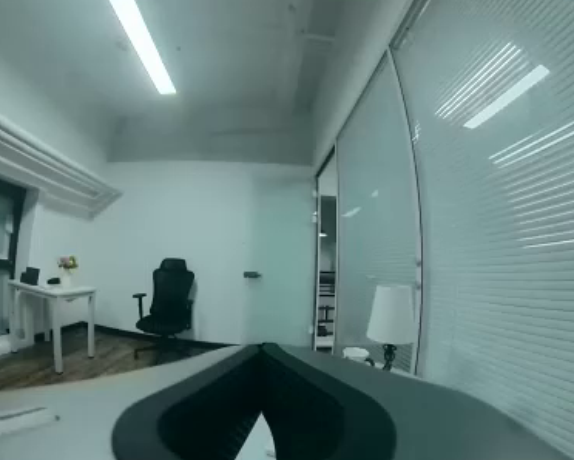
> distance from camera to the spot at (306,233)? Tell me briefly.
9.6 ft.
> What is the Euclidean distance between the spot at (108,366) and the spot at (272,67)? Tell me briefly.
Close to 12.2 ft.
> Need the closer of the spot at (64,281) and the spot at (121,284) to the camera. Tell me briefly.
The closer one is the spot at (64,281).
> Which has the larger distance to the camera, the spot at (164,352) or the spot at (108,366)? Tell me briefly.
The spot at (164,352) is further.
